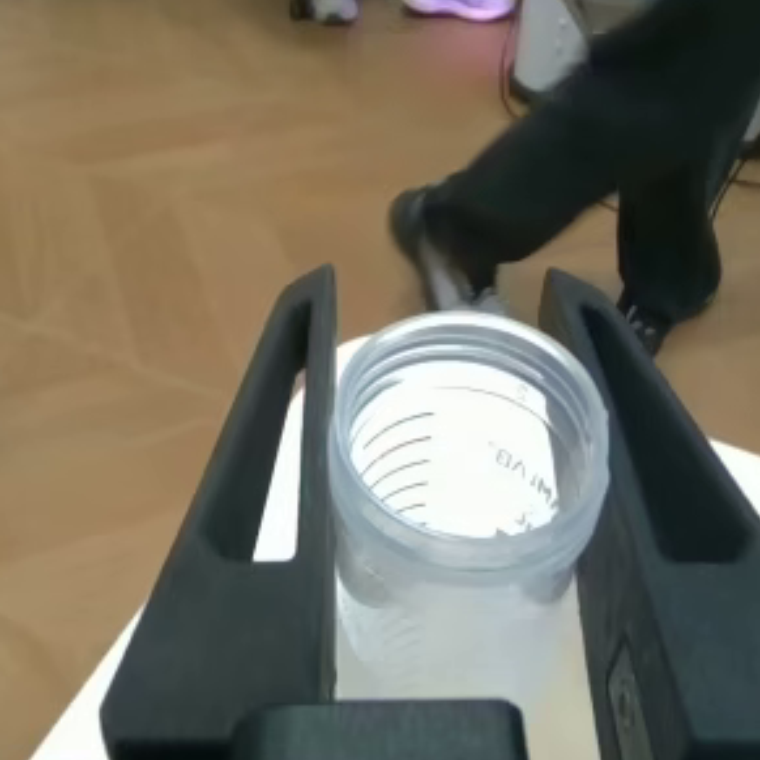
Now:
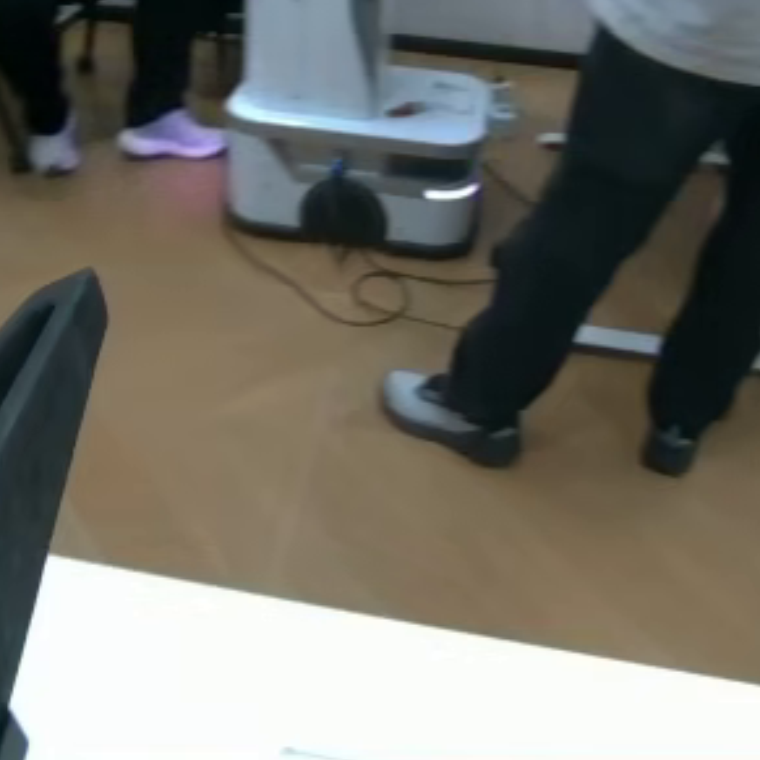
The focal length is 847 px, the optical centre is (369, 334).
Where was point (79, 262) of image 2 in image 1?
[352, 114]
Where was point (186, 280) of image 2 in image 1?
[459, 146]
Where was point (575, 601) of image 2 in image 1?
out of view
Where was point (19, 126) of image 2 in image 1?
out of view
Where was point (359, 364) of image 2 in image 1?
hidden
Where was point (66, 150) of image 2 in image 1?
out of view
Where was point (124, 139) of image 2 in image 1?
out of view
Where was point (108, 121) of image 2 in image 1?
out of view
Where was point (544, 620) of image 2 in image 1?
out of view
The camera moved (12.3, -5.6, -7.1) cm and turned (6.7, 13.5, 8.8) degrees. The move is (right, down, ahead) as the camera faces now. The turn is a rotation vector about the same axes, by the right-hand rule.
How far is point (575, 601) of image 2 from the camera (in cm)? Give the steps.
Same point in image 1: out of view, so can't triangulate
Estimated depth ≈ 122.3 cm
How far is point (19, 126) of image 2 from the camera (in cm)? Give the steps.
Same point in image 1: out of view, so can't triangulate
Estimated depth ≈ 215.5 cm
